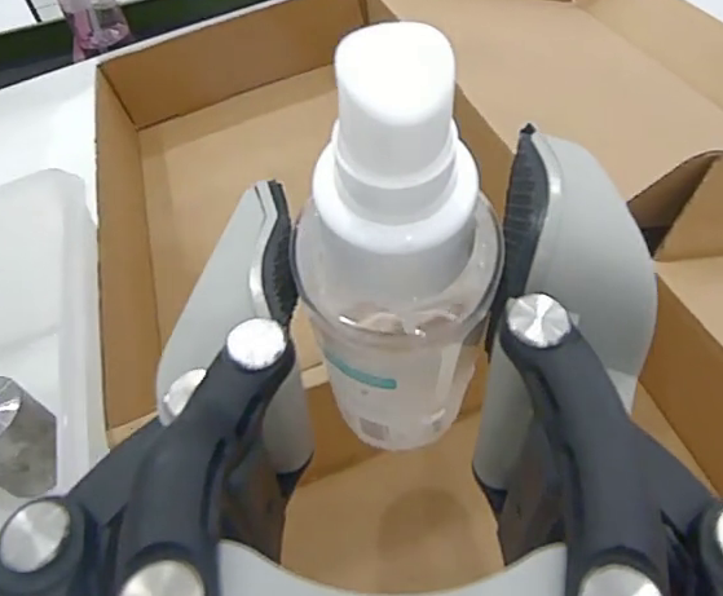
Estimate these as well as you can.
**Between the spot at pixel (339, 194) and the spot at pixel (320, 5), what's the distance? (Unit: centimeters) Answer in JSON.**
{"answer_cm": 42.9}

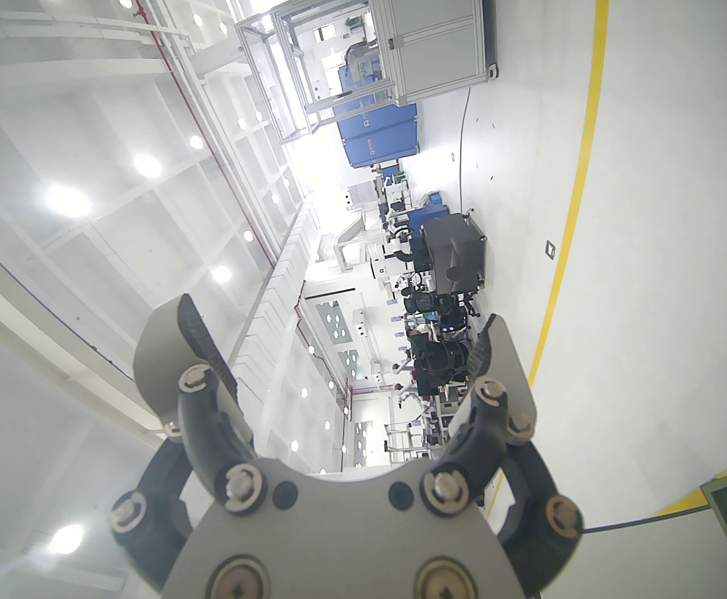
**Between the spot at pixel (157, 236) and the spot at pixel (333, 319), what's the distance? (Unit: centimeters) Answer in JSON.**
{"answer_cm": 461.1}

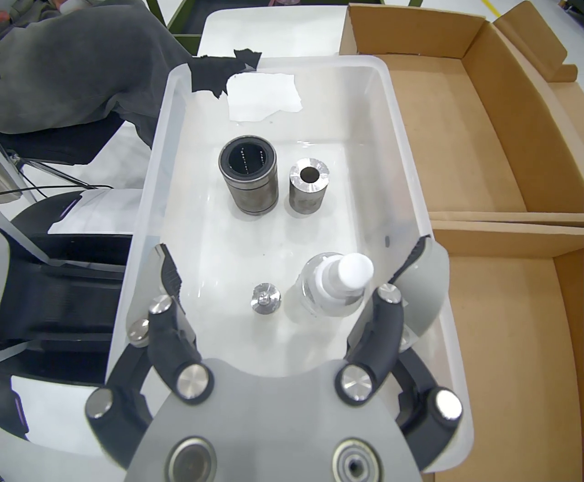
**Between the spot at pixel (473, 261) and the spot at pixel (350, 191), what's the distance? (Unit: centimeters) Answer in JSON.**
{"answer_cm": 15.3}

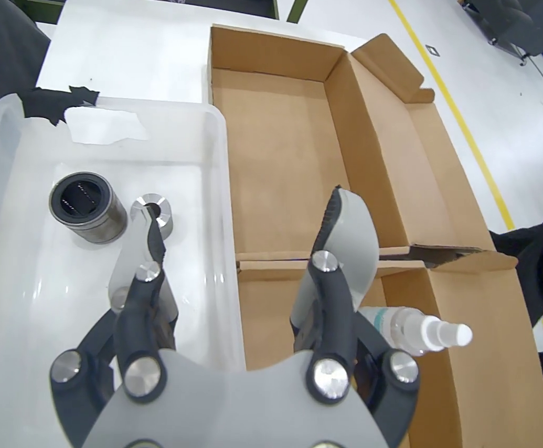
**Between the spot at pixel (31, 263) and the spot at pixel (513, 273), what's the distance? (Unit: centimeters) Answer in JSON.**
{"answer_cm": 66.0}

